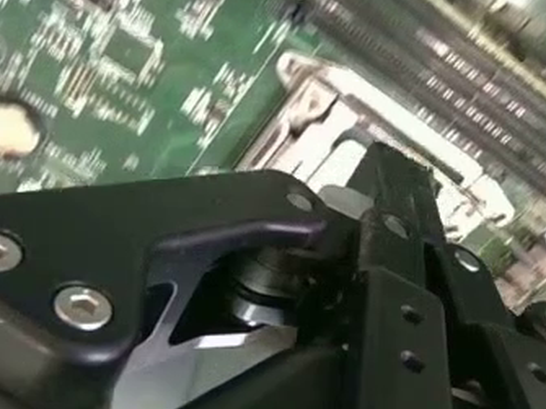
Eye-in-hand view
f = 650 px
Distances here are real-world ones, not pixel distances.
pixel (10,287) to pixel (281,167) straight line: 16.3 cm.
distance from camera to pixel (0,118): 23.7 cm.
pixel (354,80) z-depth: 21.5 cm.
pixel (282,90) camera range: 22.2 cm.
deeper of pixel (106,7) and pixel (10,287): Pixel (106,7).
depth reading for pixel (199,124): 23.4 cm.
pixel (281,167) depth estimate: 22.9 cm.
